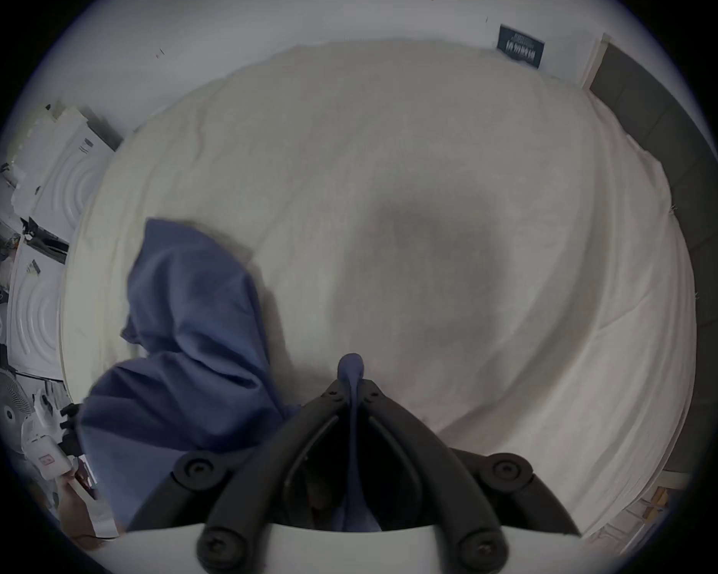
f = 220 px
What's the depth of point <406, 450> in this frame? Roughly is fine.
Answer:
5 cm.
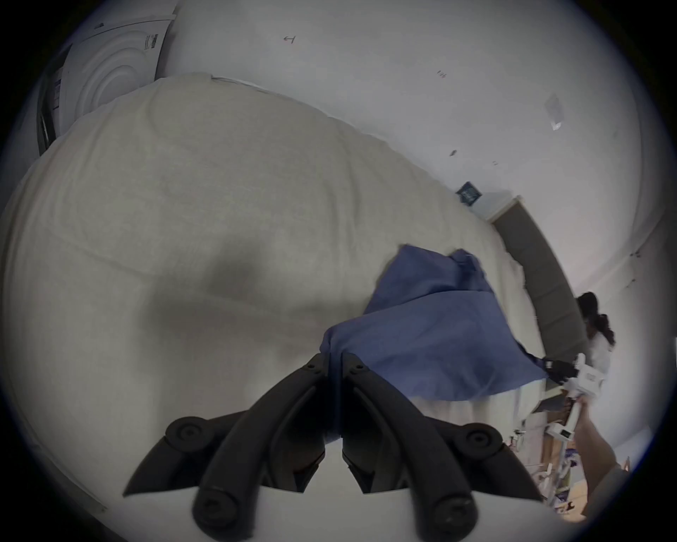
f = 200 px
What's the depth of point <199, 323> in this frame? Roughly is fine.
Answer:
15 cm.
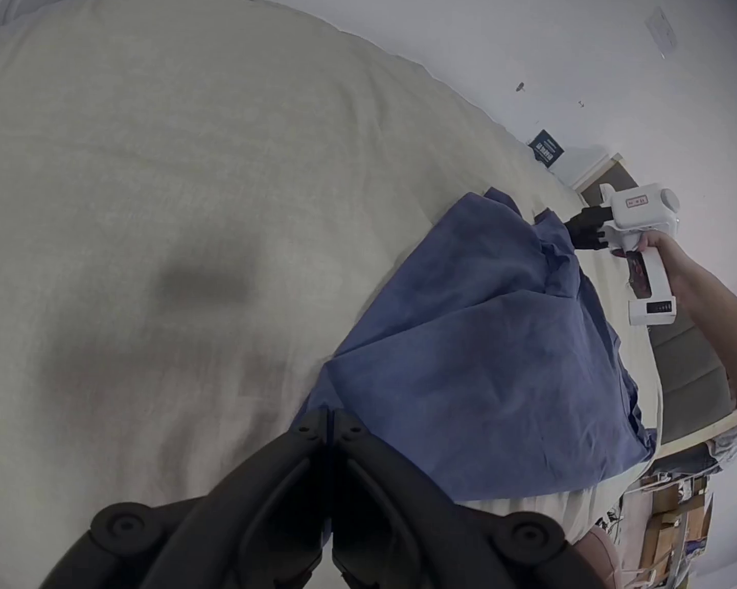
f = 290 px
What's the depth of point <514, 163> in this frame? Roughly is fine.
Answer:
59 cm.
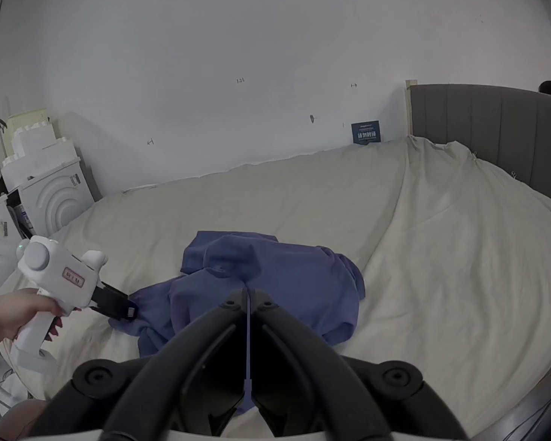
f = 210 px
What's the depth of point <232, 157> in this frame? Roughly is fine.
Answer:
117 cm.
